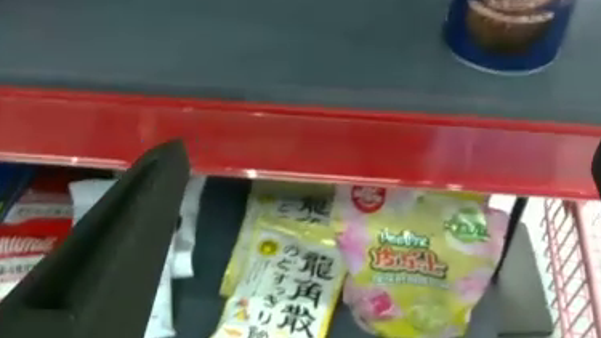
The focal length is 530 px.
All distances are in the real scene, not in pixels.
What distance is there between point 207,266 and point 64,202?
0.218 meters

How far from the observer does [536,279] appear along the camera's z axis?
114.7cm

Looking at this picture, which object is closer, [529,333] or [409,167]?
[409,167]

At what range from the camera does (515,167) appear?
0.263 metres

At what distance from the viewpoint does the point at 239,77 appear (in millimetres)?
278

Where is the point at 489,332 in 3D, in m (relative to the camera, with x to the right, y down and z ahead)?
(0.227, 0.196, 0.607)

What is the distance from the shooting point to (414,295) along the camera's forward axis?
1.794 ft

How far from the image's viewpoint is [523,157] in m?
0.261

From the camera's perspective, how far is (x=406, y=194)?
20.21 inches

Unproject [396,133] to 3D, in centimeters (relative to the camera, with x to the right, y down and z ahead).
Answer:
(4.9, -1.8, 26.4)

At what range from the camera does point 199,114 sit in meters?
0.275

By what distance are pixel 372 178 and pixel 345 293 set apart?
0.371 m

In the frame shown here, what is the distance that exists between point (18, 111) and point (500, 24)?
252mm

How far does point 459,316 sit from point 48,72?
0.462 metres

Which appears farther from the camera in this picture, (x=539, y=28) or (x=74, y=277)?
(x=539, y=28)

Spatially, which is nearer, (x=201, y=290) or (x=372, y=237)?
(x=372, y=237)

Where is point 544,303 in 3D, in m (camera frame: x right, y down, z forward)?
(0.539, 0.298, 1.111)

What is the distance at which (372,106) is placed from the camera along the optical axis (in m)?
0.263

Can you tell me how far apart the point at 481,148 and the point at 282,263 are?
42.7 cm

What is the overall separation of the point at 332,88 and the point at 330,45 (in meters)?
0.041

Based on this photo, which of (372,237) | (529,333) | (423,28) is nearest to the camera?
(423,28)

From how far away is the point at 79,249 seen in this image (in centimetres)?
9.2

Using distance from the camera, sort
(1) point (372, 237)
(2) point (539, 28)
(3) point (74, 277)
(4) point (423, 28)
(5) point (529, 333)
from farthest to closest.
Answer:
(5) point (529, 333) → (1) point (372, 237) → (4) point (423, 28) → (2) point (539, 28) → (3) point (74, 277)
